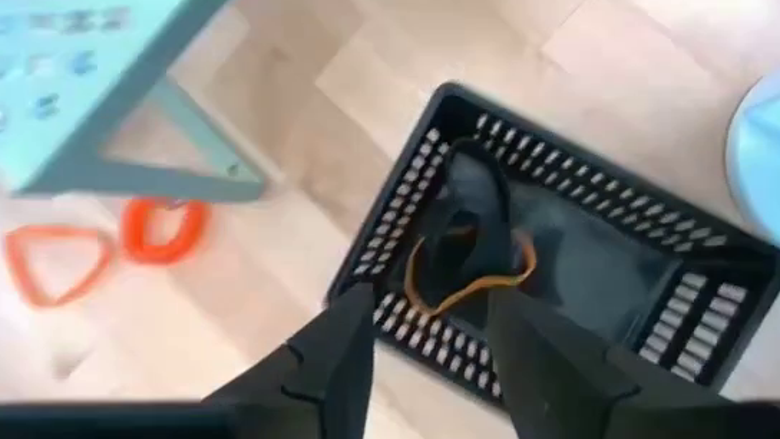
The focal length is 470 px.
(1) What is the projected distance from the fingertips to the black basket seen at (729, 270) along the approach direction?
Options: 13.5 centimetres | 33.7 centimetres | 8.5 centimetres | 21.3 centimetres
Solution: 8.5 centimetres
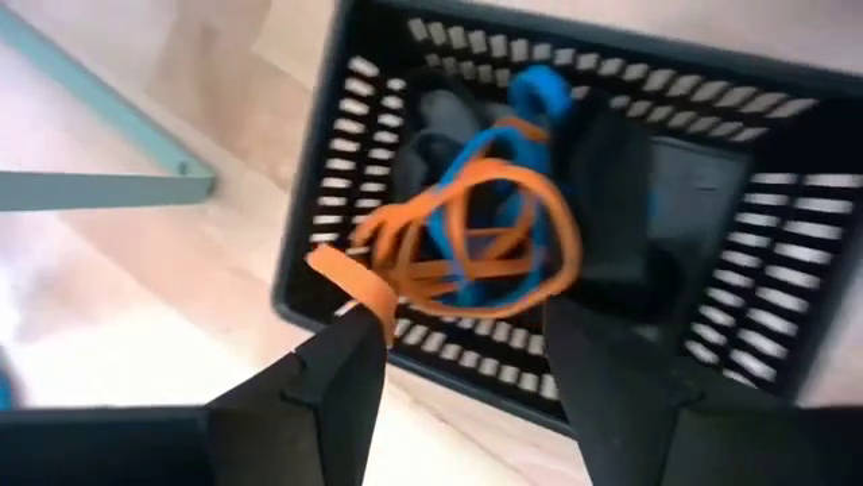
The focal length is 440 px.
(2) What is the projected distance from the fingertips to the black basket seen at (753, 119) along the approach direction?
Options: 3.9 centimetres | 2.0 centimetres
Solution: 3.9 centimetres
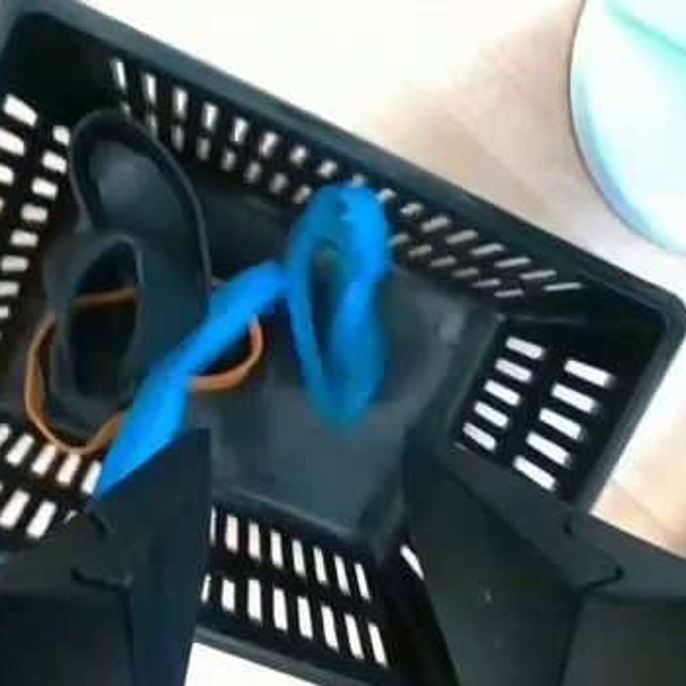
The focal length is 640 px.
(3) What is the projected distance from the fingertips to the black basket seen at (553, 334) along the approach direction?
Options: 1.4 centimetres | 2.9 centimetres | 5.9 centimetres
Solution: 5.9 centimetres
